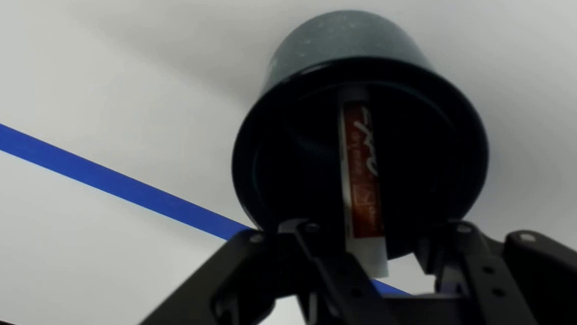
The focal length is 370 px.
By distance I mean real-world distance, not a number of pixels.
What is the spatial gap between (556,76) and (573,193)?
98 millimetres

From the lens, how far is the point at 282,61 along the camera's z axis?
0.522 ft

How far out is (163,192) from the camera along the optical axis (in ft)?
0.93

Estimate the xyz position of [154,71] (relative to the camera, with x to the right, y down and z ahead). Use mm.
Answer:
(-81, -55, 229)

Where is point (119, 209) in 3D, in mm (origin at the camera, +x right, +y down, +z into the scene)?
(-135, 38, 298)

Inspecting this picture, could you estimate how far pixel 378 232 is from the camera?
0.16 m

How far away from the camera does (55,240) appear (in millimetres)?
322

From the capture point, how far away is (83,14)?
0.21 m

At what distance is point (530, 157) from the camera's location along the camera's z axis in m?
0.25

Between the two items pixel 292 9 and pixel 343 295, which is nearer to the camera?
pixel 343 295

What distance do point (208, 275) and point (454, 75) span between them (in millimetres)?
187

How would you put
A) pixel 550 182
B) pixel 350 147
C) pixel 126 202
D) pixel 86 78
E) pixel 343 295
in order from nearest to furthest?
pixel 343 295 < pixel 350 147 < pixel 86 78 < pixel 550 182 < pixel 126 202

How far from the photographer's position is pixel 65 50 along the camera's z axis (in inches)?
8.86

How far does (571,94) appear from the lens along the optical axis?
220mm

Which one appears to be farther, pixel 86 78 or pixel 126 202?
pixel 126 202

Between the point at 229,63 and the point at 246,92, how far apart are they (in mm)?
21

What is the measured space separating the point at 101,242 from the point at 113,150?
4.07 inches

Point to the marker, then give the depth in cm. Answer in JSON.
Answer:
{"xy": [361, 179], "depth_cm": 16.7}
